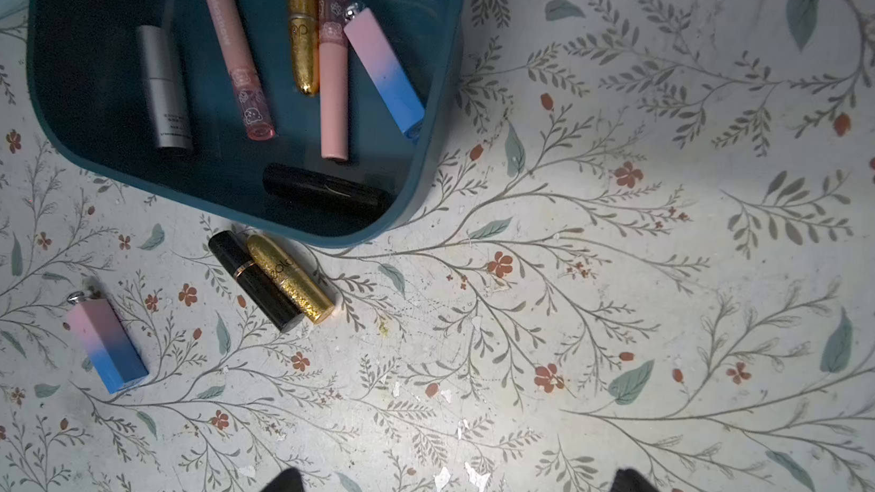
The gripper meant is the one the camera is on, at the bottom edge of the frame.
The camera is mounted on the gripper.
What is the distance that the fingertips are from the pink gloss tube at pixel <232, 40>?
Roughly 28.1 centimetres.
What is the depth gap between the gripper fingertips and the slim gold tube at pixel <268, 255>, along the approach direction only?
16.3 centimetres forward.
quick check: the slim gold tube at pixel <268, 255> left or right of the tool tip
Left.
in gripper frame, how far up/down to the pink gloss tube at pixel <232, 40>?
11.8 centimetres up.
